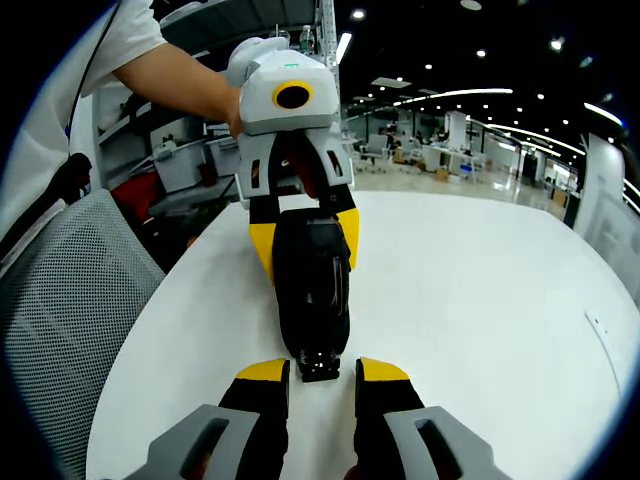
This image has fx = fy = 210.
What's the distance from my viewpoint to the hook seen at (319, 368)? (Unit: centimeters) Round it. about 12 cm
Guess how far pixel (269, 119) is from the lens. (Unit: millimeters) about 137 mm
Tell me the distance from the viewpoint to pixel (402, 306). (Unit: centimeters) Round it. about 19 cm
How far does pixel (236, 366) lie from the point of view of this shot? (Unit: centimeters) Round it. about 14 cm
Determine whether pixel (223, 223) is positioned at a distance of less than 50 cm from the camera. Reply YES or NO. YES
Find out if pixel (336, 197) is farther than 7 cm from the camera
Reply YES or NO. YES
